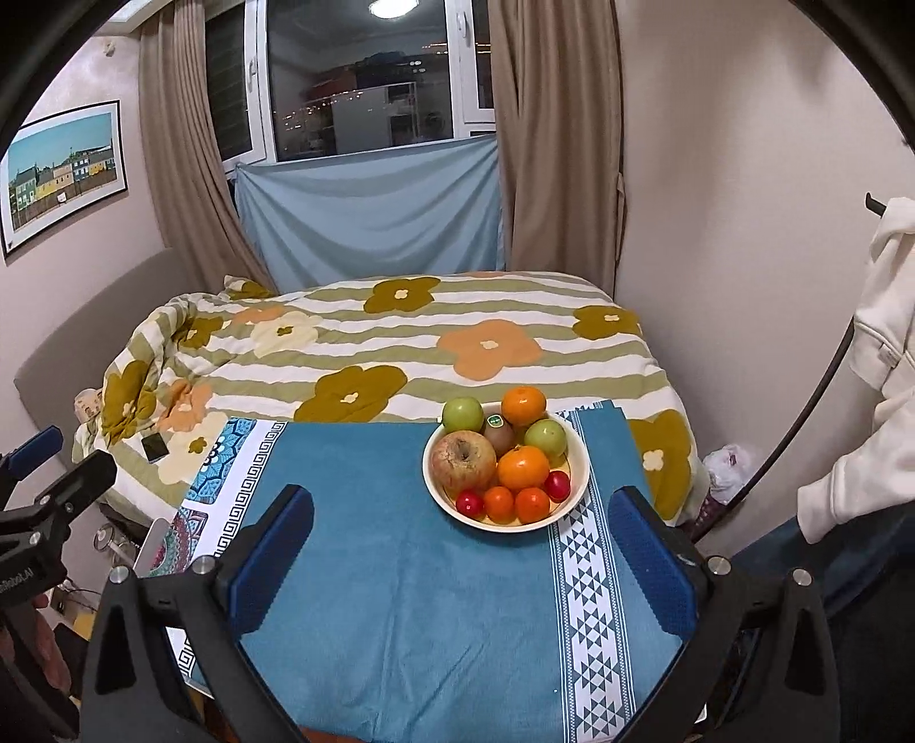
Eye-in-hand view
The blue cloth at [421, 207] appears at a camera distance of 57.1 inches.
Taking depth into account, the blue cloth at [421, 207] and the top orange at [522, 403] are 53.3 inches apart.
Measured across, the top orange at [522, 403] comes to 2.2 inches.
